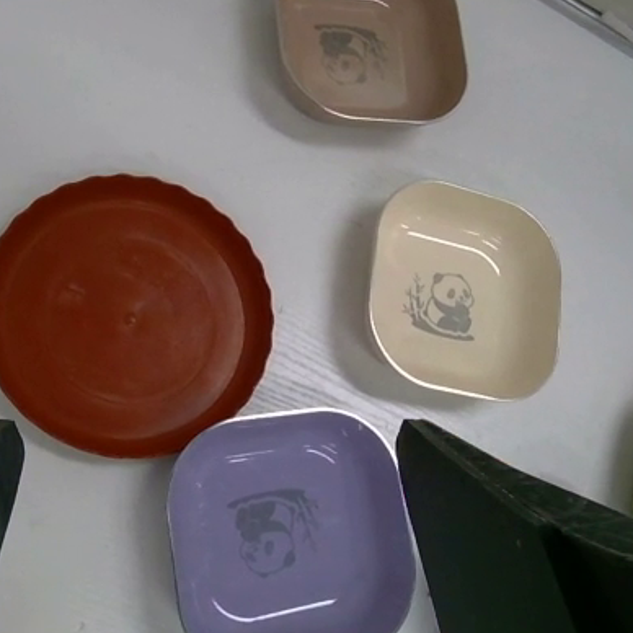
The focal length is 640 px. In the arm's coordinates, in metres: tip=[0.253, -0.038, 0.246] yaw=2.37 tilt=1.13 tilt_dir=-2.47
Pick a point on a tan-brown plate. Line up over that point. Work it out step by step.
Tan-brown plate: pixel (369, 35)
Spot straight below the gripper: (118, 479)
Offset right in the picture ~ 0.173 m
Offset up in the picture ~ 0.327 m
Picture right, in the arm's axes = (cos(yaw), sin(yaw)) = (cos(2.37), sin(2.37)) = (-0.717, 0.697)
Picture up, in the arm's axes = (-sin(yaw), cos(yaw)) = (-0.697, -0.717)
Move = offset right * picture right + offset up * picture up = 0.173 * (-0.717, 0.697) + 0.327 * (-0.697, -0.717) = (-0.352, -0.114) m
Target = tip + move = (0.253, -0.038) + (-0.352, -0.114) = (-0.099, -0.152) m
Distance to move = sqrt((-0.352)**2 + (-0.114)**2) = 0.370 m
Already lined up (within 0.02 m)? 0.370 >= 0.02, so no
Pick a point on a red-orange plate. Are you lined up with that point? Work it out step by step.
Red-orange plate: pixel (126, 317)
Spot straight below the gripper: (118, 479)
Offset right in the picture ~ 0.001 m
Offset up in the picture ~ 0.097 m
Picture right, in the arm's axes = (cos(yaw), sin(yaw)) = (cos(2.37), sin(2.37)) = (-0.717, 0.697)
Picture up, in the arm's axes = (-sin(yaw), cos(yaw)) = (-0.697, -0.717)
Move = offset right * picture right + offset up * picture up = 0.001 * (-0.717, 0.697) + 0.097 * (-0.697, -0.717) = (-0.068, -0.069) m
Target = tip + move = (0.253, -0.038) + (-0.068, -0.069) = (0.185, -0.107) m
Distance to move = sqrt((-0.068)**2 + (-0.069)**2) = 0.097 m
Lined up (within 0.02 m)? 0.097 >= 0.02, so no
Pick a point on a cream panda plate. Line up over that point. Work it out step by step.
Cream panda plate: pixel (464, 305)
Spot straight below the gripper: (118, 479)
Offset right in the picture ~ 0.240 m
Offset up in the picture ~ 0.123 m
Picture right, in the arm's axes = (cos(yaw), sin(yaw)) = (cos(2.37), sin(2.37)) = (-0.717, 0.697)
Picture up, in the arm's axes = (-sin(yaw), cos(yaw)) = (-0.697, -0.717)
Move = offset right * picture right + offset up * picture up = 0.240 * (-0.717, 0.697) + 0.123 * (-0.697, -0.717) = (-0.258, 0.079) m
Target = tip + move = (0.253, -0.038) + (-0.258, 0.079) = (-0.005, 0.041) m
Distance to move = sqrt((-0.258)**2 + 0.079**2) = 0.270 m
Already lined up (within 0.02 m)? 0.270 >= 0.02, so no
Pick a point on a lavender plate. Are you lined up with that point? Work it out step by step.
Lavender plate: pixel (294, 558)
Spot straight below the gripper: (118, 479)
Offset right in the picture ~ 0.108 m
Offset up in the picture ~ -0.047 m
Picture right, in the arm's axes = (cos(yaw), sin(yaw)) = (cos(2.37), sin(2.37)) = (-0.717, 0.697)
Picture up, in the arm's axes = (-sin(yaw), cos(yaw)) = (-0.697, -0.717)
Move = offset right * picture right + offset up * picture up = 0.108 * (-0.717, 0.697) + (-0.047) * (-0.697, -0.717) = (-0.045, 0.109) m
Target = tip + move = (0.253, -0.038) + (-0.045, 0.109) = (0.208, 0.071) m
Distance to move = sqrt((-0.045)**2 + 0.109**2) = 0.118 m
Lined up (within 0.02 m)? 0.118 >= 0.02, so no
